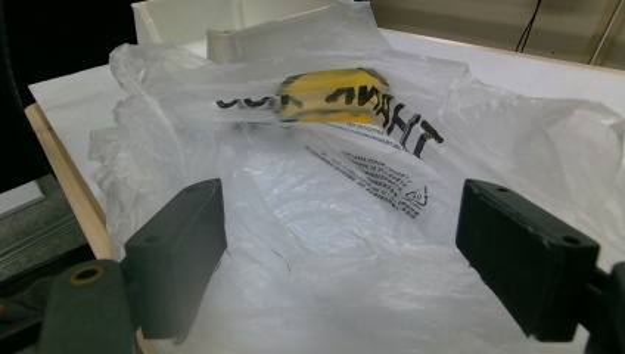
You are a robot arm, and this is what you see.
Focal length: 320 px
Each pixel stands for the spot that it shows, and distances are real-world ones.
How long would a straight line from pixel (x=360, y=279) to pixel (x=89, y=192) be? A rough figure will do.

~0.24 metres

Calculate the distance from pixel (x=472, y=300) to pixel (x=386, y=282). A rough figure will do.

~0.05 metres

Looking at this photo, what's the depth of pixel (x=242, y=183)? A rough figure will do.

~0.24 metres

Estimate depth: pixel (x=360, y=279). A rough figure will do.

~0.18 metres

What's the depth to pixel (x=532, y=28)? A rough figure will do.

~1.27 metres

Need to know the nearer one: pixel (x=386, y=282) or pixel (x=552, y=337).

Pixel (x=552, y=337)

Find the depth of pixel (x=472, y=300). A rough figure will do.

~0.17 metres

